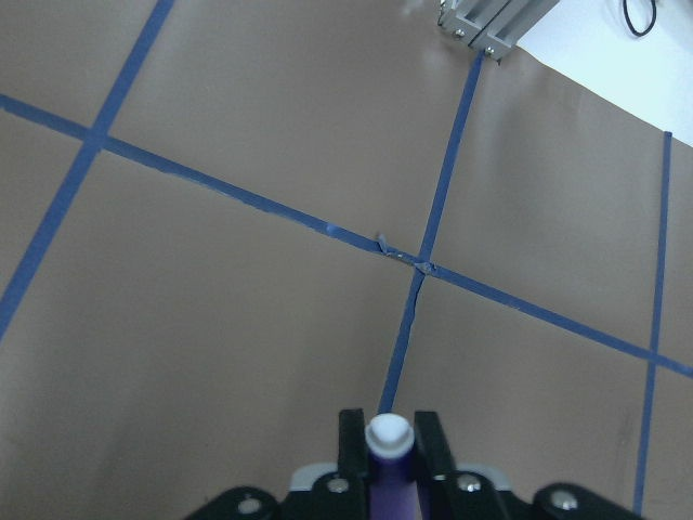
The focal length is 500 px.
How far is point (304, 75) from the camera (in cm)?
38.9
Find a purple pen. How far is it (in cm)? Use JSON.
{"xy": [388, 432], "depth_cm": 14.1}
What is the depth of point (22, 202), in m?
0.303
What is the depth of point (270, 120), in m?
0.371
